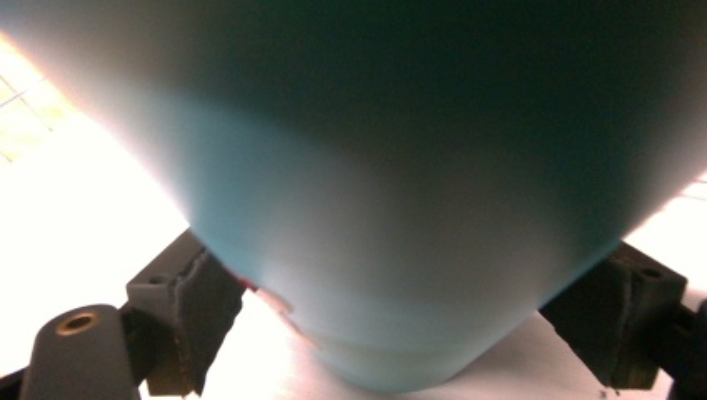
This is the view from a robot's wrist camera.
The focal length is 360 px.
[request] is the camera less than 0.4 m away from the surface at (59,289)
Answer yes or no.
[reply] Yes.
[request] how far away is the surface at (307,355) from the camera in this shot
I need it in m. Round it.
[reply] 0.14 m.
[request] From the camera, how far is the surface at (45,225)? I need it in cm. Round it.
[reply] 18 cm, roughly.
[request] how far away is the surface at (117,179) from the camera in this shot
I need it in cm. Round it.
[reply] I'd estimate 20 cm.
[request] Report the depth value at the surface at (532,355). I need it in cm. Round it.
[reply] Its depth is about 13 cm.
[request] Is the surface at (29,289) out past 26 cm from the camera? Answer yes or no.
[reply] No.
